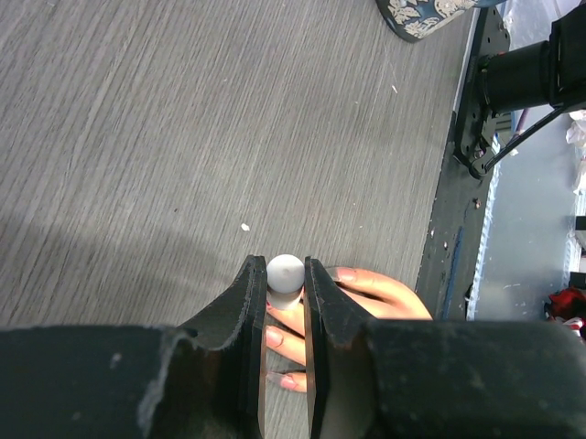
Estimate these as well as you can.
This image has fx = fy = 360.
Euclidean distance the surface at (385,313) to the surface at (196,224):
14 cm
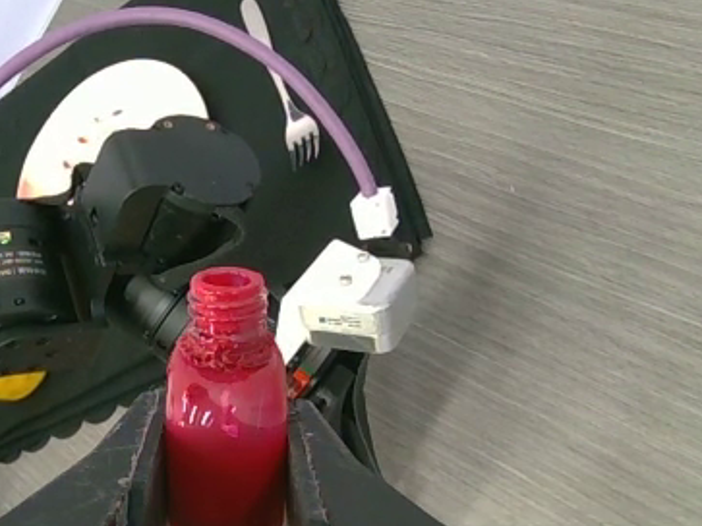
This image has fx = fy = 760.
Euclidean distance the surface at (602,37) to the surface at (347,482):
48 cm
